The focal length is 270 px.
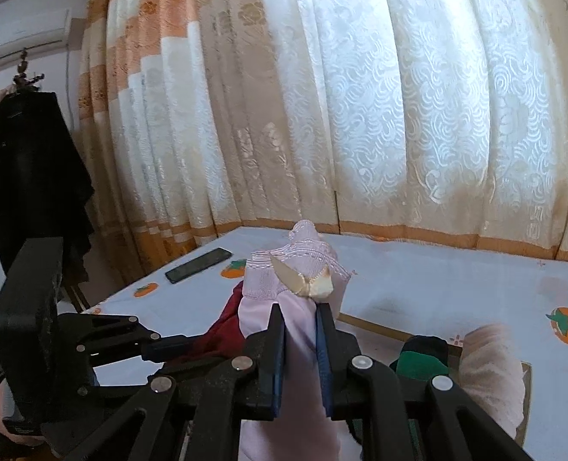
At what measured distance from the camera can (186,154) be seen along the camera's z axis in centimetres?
76.6

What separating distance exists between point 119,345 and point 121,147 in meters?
1.27

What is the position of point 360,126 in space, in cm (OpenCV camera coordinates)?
(14.4, -20.0, 46.6)

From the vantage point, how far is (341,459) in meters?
0.15

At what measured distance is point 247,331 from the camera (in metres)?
0.14

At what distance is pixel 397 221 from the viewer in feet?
1.70

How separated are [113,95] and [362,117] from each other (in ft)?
4.12

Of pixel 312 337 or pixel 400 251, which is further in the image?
pixel 400 251

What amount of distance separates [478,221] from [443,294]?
0.19 metres

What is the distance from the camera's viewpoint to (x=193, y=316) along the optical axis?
1.324 ft

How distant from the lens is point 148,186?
1.00 m

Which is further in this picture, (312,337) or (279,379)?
(312,337)

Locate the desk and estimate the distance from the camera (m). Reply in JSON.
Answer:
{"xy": [466, 291], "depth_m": 0.322}

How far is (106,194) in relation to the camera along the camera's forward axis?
4.204ft

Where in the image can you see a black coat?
[23,179]

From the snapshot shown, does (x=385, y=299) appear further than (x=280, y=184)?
No

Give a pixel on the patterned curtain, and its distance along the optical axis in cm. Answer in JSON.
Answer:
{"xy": [380, 97], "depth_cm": 41.9}

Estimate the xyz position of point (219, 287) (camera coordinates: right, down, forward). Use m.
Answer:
(-0.122, 0.106, 0.483)

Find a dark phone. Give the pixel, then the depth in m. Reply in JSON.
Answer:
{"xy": [199, 265], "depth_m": 0.585}

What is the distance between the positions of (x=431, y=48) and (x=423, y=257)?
386 millimetres

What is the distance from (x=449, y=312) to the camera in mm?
294
